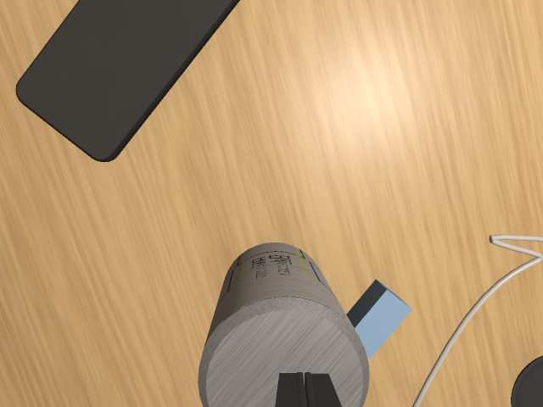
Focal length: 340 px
nearer the camera? the can @ (278,332) or the phone @ (115,67)
Reply in plain English.
Answer: Checking the can @ (278,332) against the phone @ (115,67), the one with less depth is the can.
How far is it from the block @ (377,316) over to the can @ (278,332)? Answer in millimetres. Reply in plain English.
Answer: distance from the block @ (377,316) to the can @ (278,332) is roughly 119 millimeters
I want to know how far the surface at (98,23) is from the camera. Answer in millimetres. Reply in plain English.
Answer: The surface at (98,23) has a depth from the camera of 219 millimeters.
From the viewpoint of this shot, is the block @ (377,316) under 130 millimeters away? Answer yes or no.
Answer: no
Checking: how far is the surface at (446,58) from the surface at (445,251)? Answer in millimetres. Reply in plain English.
Answer: A string stretched from the surface at (446,58) to the surface at (445,251) would measure 138 millimeters.
What's the camera depth reading for the surface at (106,401)? Answer in millimetres. Reply in plain English.
Answer: The estimated depth of the surface at (106,401) from the camera is 256 millimeters.
